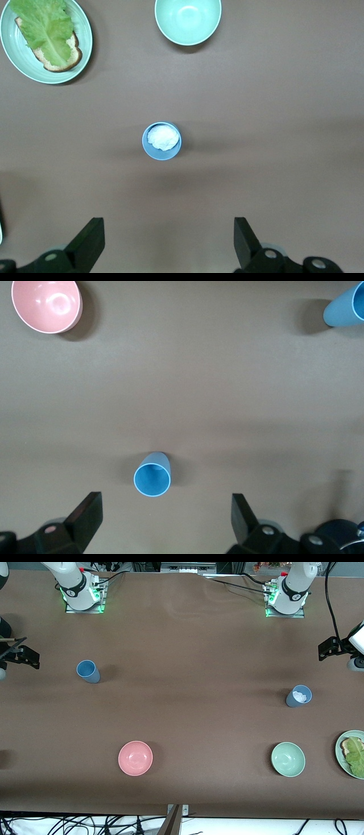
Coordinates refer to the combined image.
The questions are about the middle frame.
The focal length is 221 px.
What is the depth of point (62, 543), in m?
0.095
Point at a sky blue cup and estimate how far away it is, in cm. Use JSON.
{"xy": [152, 475], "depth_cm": 54.6}
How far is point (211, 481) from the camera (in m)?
0.580
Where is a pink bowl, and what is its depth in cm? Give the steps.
Pixel: (47, 305)
Edge pixels: (14, 307), (82, 307)
Size in the image = 82 - 14 = 68 px
Actual size ≈ 13.5 cm
Depth = focal length · actual size / size in the image = 221 · 13.5 / 68 = 43.9 cm
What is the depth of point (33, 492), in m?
0.583
